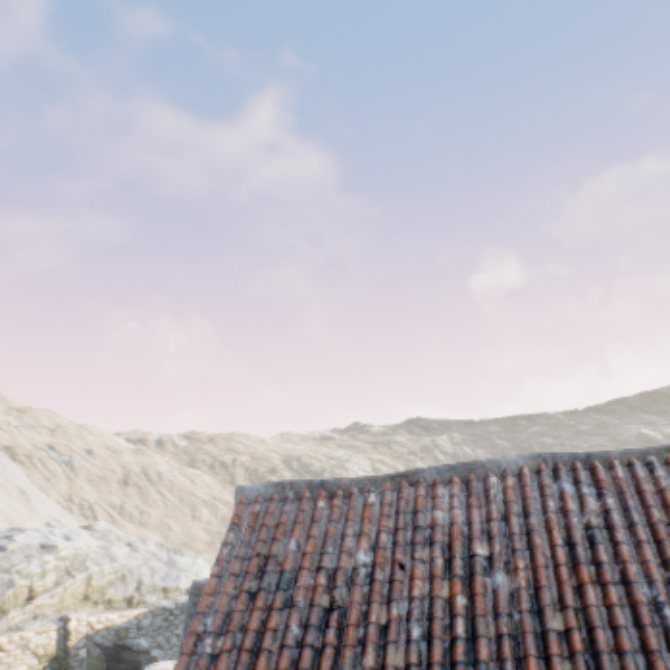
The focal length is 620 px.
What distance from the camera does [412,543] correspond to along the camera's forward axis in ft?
19.0

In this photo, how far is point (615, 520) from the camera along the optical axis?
535 cm

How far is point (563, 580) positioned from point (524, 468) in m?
1.49

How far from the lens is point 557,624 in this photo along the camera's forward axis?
4.63m

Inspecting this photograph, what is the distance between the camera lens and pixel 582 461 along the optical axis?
20.2 ft

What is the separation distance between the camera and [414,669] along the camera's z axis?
15.1ft

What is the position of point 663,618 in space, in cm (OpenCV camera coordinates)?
(262, 227, 440)

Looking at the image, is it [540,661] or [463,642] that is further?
[463,642]

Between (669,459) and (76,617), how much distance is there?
21.2 meters

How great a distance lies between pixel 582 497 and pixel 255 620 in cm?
333

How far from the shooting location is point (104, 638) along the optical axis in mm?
21763

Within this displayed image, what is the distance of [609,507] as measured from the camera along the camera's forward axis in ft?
18.1

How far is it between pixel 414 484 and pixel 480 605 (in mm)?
1778

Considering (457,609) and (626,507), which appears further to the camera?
(626,507)

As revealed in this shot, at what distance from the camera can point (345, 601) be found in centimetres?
543

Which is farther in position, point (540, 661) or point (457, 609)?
point (457, 609)

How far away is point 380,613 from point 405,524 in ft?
3.47

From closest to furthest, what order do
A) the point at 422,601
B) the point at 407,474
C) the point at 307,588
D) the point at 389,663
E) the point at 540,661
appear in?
the point at 540,661, the point at 389,663, the point at 422,601, the point at 307,588, the point at 407,474

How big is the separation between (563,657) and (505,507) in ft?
5.59

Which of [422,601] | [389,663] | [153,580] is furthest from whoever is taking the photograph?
[153,580]

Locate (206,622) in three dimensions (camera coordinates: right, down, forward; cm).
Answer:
(-117, 272, 562)

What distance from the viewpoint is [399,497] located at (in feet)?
21.0

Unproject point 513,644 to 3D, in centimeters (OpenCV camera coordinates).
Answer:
(145, 252, 459)
